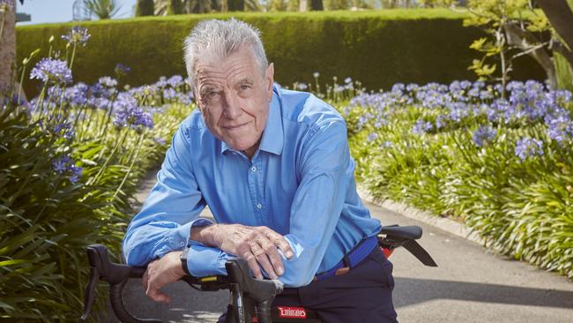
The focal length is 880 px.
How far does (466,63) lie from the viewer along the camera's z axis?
21.9 m

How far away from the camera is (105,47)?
79.6ft

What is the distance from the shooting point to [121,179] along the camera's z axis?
8562 millimetres

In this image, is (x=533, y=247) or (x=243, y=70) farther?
(x=533, y=247)

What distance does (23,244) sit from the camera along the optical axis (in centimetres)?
454

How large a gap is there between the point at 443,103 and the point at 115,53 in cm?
1345

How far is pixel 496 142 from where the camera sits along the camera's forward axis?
359 inches

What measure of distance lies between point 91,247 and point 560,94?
8135mm

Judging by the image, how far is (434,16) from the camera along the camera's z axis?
870 inches

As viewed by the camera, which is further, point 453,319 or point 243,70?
point 453,319

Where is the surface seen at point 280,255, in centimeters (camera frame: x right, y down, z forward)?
(-1, 23, 213)

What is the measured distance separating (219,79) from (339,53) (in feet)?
66.2

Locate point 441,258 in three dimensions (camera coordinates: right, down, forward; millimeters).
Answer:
(1319, 823, 7523)

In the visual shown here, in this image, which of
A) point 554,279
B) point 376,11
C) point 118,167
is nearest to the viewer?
point 554,279

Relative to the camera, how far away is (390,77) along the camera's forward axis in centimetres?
2212

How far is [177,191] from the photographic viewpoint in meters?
2.51

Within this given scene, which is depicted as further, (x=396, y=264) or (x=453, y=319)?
(x=396, y=264)

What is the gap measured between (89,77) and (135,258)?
2282cm

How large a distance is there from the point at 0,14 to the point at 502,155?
535 centimetres

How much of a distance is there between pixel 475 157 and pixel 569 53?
1457mm

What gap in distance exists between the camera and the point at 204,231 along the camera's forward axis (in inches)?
91.0

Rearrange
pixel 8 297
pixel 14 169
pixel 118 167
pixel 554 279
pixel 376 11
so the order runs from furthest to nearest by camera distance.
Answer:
pixel 376 11
pixel 118 167
pixel 554 279
pixel 14 169
pixel 8 297

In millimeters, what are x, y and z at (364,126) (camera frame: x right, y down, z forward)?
(1315, -587, 14867)
